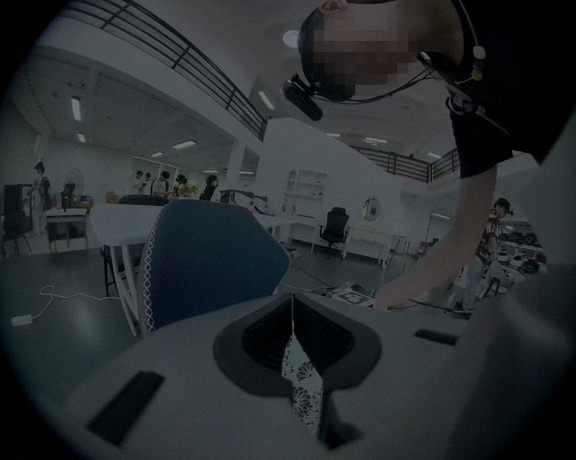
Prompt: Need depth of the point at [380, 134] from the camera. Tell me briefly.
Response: Maybe 5.54 metres.

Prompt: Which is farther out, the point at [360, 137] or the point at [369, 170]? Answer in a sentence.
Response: It would be the point at [360, 137].

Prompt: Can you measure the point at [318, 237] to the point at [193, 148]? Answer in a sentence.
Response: My estimate is 5.08 metres.

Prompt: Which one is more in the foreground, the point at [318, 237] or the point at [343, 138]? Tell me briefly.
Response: The point at [318, 237], I think.

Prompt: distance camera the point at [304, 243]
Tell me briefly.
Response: Roughly 3.49 metres from the viewpoint.

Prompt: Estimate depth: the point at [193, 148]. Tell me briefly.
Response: About 3.81 metres from the camera.

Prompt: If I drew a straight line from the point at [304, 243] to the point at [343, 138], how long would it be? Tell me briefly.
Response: Straight line: 6.89 metres.

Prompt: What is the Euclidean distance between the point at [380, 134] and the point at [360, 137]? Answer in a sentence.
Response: I'd say 1.12 metres.

